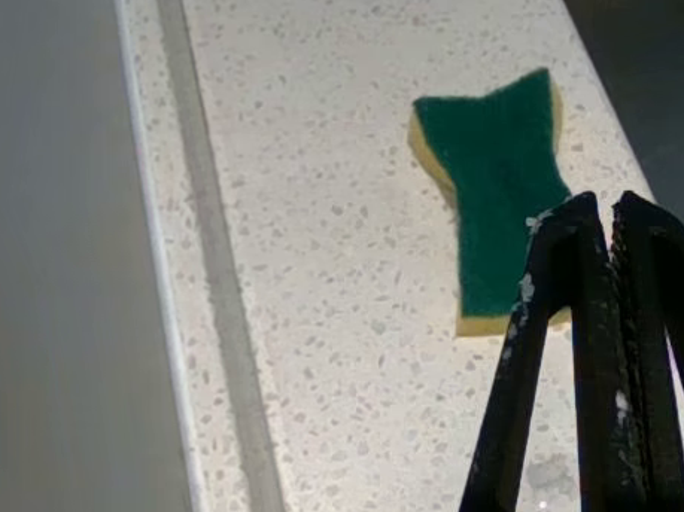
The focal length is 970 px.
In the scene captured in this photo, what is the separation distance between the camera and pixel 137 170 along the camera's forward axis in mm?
341

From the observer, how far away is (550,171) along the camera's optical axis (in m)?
0.35

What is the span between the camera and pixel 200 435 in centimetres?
29.2

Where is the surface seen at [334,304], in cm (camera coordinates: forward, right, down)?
(35.4, -0.2, 1.8)

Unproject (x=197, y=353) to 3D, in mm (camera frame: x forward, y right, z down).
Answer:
(305, -43, 30)

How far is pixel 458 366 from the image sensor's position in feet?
1.08

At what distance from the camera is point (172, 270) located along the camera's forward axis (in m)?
0.32

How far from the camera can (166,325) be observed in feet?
1.02

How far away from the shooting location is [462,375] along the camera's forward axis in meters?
0.33

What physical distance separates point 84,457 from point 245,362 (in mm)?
115

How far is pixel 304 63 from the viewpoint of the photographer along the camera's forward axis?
16.21 inches

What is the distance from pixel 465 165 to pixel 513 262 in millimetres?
42

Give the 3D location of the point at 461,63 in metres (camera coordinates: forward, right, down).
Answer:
(0.396, 0.049, -0.078)

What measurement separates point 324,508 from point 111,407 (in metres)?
0.10

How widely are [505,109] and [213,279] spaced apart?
12.2 cm

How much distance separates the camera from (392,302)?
0.35 meters

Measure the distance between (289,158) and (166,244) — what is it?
0.08 m

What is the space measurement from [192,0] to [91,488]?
275 mm
